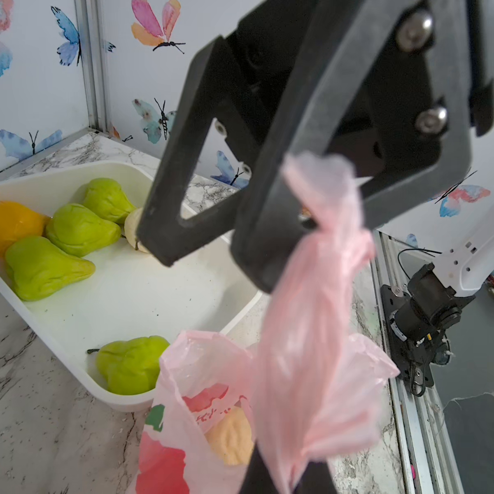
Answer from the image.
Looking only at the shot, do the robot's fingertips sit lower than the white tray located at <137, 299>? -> Yes.
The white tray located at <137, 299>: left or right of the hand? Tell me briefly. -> left
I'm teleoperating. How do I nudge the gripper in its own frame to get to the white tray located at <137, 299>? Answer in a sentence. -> Go 20.5 cm to the left, 15.0 cm down and 26.6 cm forward.
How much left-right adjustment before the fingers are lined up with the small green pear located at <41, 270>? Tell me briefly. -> 28.4 cm to the left or so.
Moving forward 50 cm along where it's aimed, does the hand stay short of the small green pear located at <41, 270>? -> no
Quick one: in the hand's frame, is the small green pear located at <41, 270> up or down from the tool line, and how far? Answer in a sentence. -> You'd move 7.9 cm down.
